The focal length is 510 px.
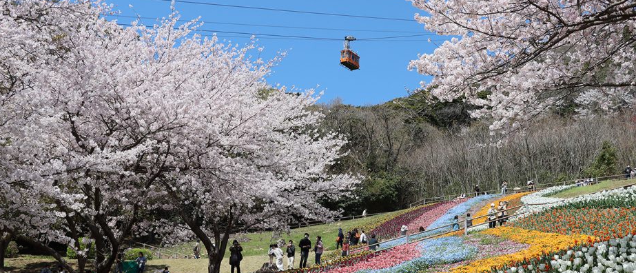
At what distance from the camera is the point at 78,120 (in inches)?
385

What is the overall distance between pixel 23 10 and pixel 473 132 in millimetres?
46251

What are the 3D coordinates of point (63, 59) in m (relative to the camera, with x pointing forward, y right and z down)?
(9.37, -4.77, -1.44)

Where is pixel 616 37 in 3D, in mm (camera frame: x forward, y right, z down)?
(9311, 5393, -1789)

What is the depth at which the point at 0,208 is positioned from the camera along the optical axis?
700cm

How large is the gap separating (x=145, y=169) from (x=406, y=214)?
26.6 meters

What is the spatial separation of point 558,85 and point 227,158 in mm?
7231

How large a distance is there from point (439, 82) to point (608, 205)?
37.0ft

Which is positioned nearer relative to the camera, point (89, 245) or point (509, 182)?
point (89, 245)

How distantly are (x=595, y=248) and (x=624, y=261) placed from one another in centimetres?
52

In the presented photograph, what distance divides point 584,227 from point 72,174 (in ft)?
43.7

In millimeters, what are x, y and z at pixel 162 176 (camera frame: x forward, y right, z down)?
(11225, -3455, 883)

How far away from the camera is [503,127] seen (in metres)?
10.7

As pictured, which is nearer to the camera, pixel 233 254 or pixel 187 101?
pixel 187 101

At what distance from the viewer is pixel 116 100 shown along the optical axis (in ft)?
34.5

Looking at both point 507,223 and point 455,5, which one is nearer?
point 455,5

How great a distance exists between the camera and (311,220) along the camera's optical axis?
38312 millimetres

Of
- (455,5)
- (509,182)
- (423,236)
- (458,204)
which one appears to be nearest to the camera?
(455,5)

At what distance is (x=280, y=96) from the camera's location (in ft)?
61.1

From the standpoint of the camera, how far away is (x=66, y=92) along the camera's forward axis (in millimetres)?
8940

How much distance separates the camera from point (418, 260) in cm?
1332

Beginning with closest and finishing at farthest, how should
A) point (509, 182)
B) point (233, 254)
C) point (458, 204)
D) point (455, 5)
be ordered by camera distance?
point (455, 5)
point (233, 254)
point (458, 204)
point (509, 182)

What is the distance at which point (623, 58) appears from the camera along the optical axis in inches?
424
